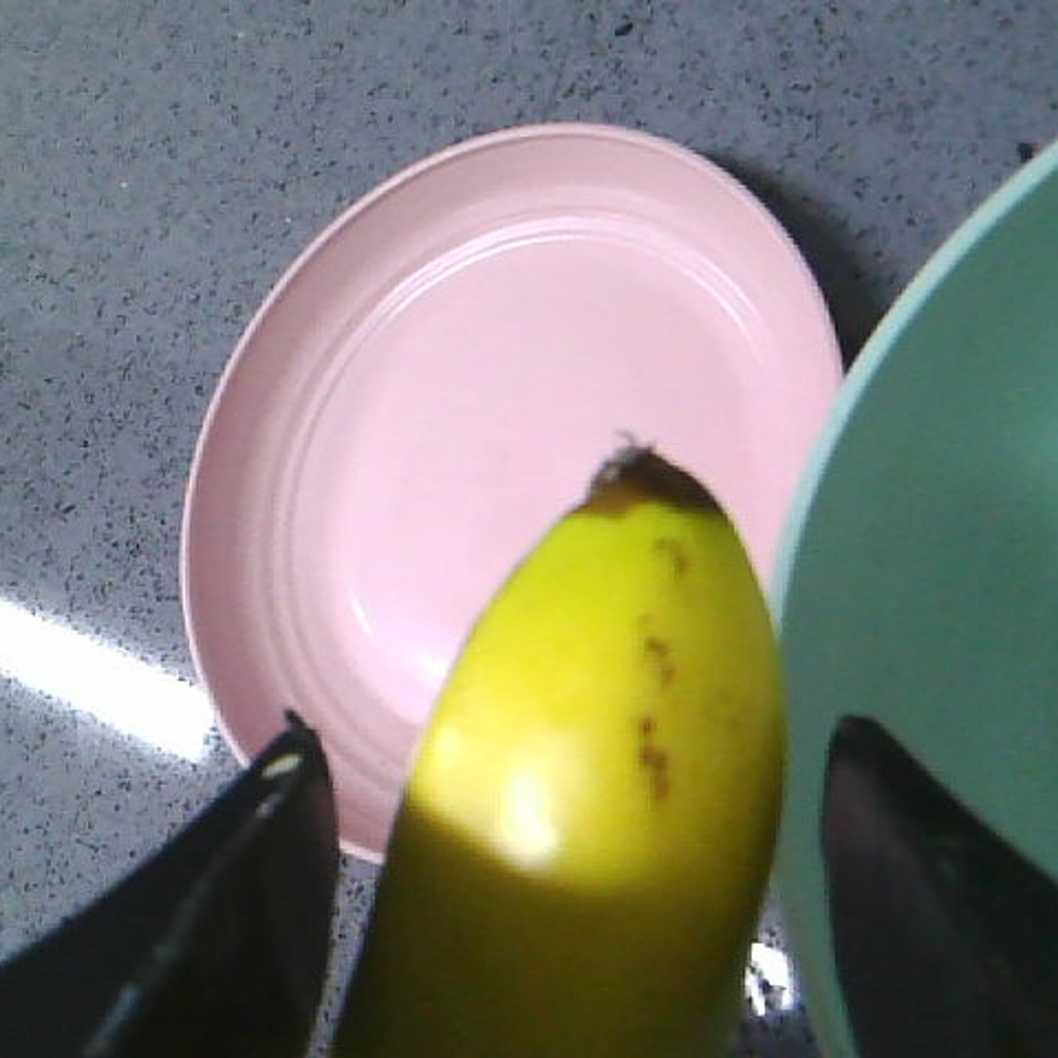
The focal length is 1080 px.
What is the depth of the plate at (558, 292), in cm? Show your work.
True size ≈ 19.8 cm
Edge pixels: (194, 656), (783, 233)
Size in the image = √((783 - 194)² + (656 - 233)²) = 725 px
Distance = focal length · true size / size in the image = 1080 · 19.8 / 725 = 29.5 cm
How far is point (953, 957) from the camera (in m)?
0.083
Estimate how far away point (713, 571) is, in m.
0.100
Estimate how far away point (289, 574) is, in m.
0.319
